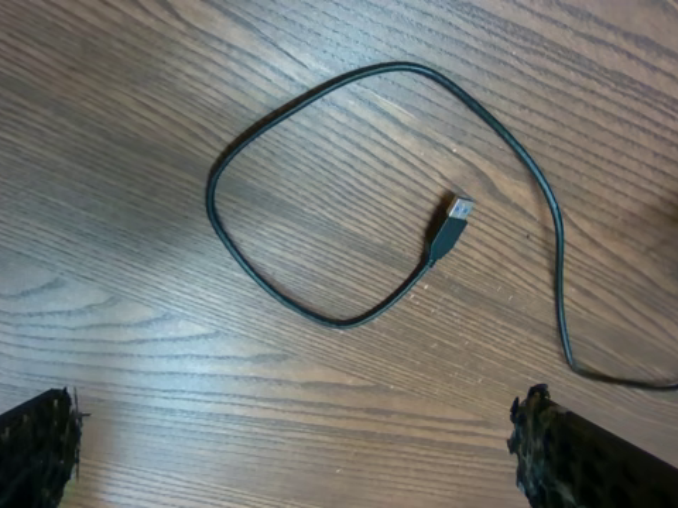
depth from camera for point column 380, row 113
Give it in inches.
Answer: 9.8 inches
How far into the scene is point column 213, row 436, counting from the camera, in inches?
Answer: 12.1 inches
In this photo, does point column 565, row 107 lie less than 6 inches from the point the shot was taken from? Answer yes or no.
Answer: No
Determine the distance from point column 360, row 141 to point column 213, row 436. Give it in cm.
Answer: 21.8 centimetres
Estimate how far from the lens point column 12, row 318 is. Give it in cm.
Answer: 24.0 centimetres
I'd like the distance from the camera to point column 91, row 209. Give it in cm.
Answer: 22.9 centimetres
